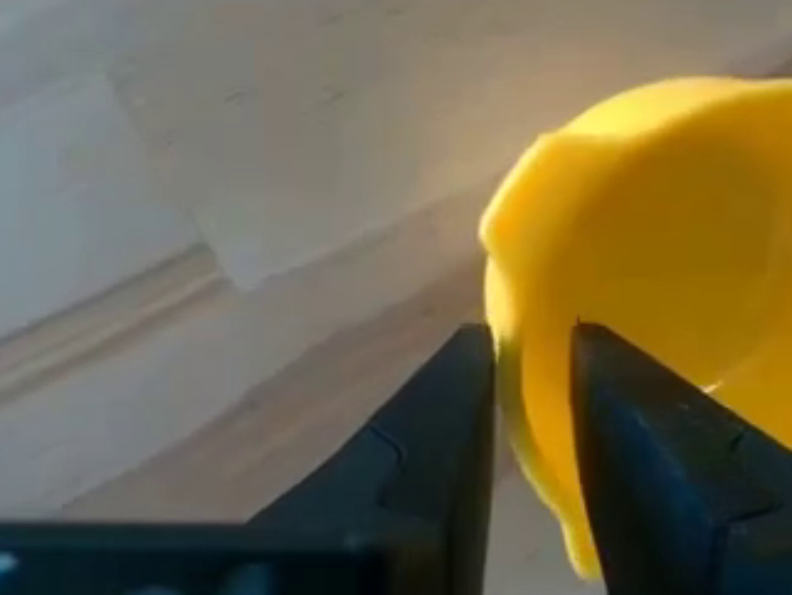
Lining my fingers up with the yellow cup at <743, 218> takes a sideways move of 35 millimeters right.
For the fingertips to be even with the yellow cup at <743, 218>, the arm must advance 27 millimeters.
